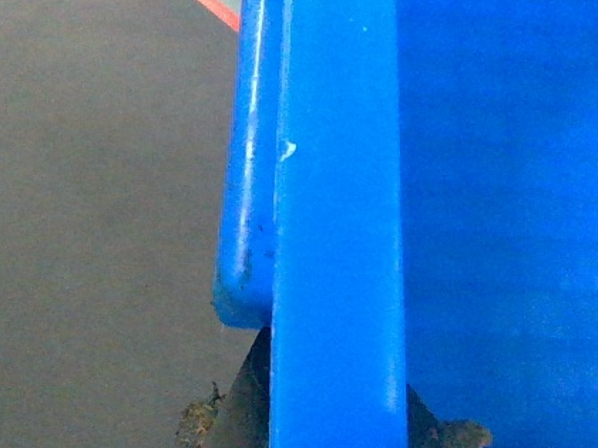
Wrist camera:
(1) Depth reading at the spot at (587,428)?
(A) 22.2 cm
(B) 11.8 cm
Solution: (A)
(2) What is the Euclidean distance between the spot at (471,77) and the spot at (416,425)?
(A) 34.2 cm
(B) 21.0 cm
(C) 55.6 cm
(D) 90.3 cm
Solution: (B)
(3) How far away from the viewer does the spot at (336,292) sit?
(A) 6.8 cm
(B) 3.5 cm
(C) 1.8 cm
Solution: (A)
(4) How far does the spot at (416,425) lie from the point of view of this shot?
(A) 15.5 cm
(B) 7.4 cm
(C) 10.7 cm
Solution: (B)
